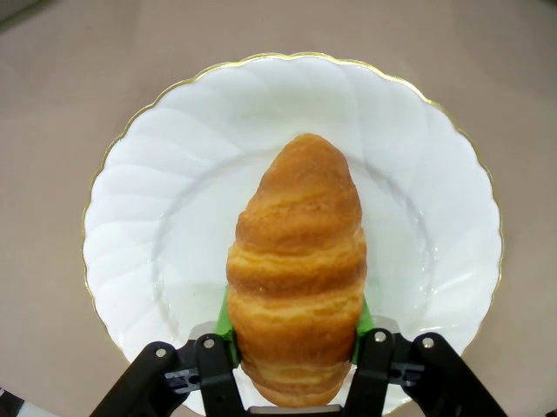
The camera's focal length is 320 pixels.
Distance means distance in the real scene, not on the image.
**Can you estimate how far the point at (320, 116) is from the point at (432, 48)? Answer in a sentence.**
I'd say 0.07 metres.

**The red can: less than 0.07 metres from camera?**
This photo doesn't show any red can.

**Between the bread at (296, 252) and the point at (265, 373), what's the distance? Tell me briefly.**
Best guess: 0.05 metres.

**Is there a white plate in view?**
yes

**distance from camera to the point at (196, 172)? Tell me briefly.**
Approximately 0.13 metres.

